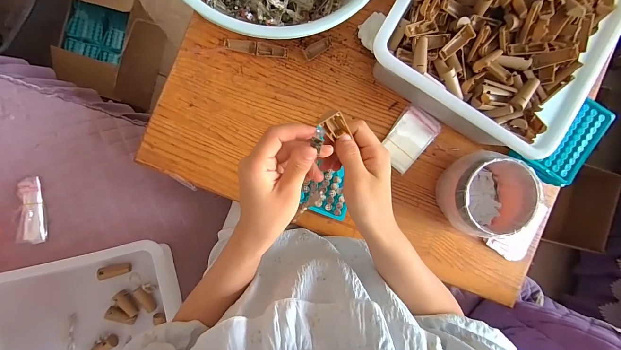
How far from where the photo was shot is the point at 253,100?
453 mm

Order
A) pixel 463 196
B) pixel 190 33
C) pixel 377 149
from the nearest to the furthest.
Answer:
pixel 377 149 → pixel 463 196 → pixel 190 33

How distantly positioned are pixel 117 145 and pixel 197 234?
0.226 meters

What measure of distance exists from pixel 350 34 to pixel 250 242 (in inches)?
14.95

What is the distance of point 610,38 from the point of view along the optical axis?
380 millimetres

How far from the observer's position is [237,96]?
45.2 centimetres

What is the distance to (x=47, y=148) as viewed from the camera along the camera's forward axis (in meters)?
0.494

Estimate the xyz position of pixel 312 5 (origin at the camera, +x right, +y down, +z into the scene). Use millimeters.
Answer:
(3, -250, 410)

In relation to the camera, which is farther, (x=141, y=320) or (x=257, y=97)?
(x=141, y=320)

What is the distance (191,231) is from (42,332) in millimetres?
268

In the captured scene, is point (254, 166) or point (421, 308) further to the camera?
point (421, 308)

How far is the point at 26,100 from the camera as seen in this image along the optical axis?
0.505 metres

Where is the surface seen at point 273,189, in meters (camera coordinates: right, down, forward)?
(-0.032, 0.013, 0.240)

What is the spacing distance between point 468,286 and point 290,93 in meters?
0.455

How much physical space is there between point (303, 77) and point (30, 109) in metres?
0.502

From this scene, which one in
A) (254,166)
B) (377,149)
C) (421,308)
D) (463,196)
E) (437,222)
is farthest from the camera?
(437,222)

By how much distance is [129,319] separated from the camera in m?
0.503

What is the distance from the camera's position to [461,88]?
392 millimetres

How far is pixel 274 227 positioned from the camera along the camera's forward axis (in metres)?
0.250

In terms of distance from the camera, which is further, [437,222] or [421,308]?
[437,222]

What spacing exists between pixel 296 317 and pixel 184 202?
1.234 ft

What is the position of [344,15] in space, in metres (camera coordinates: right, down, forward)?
(0.045, -0.210, 0.366)

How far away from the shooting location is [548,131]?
381 mm
